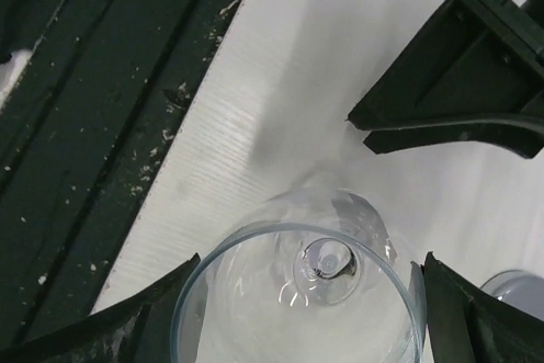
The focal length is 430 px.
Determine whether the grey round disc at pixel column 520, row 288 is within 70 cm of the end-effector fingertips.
Yep
